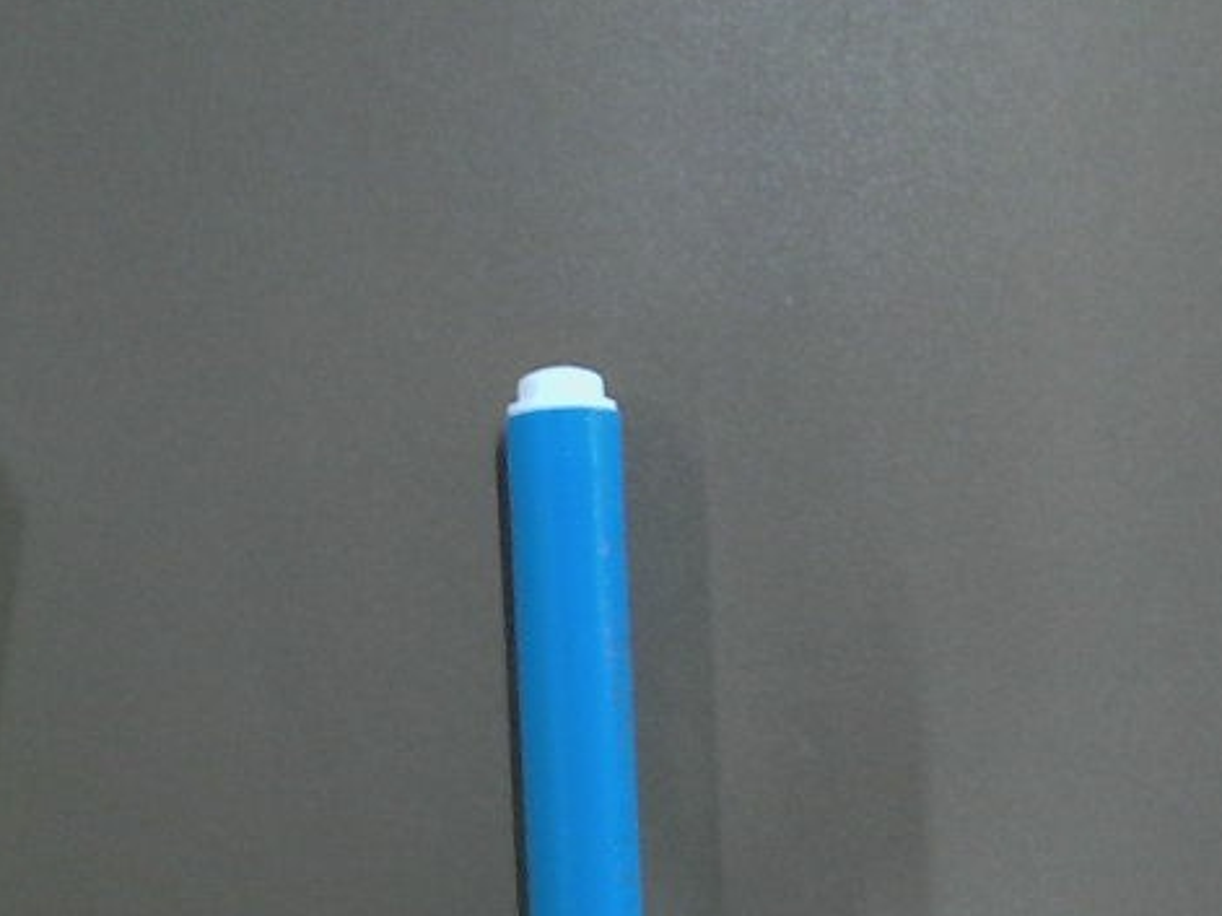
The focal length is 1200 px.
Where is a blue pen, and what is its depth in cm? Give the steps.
Pixel: (564, 450)
Endpoints: (521, 780), (633, 775)
Size in pixels = sqrt((633 - 521)^2 + (780 - 775)^2) = 112 px
Physical size: about 1.5 cm
Distance = focal length * physical size / size in pixels = 1200 * 1.5 / 112 = 16.1 cm
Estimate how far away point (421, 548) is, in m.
0.172
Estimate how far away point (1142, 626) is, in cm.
17.1
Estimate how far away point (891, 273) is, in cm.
17.3
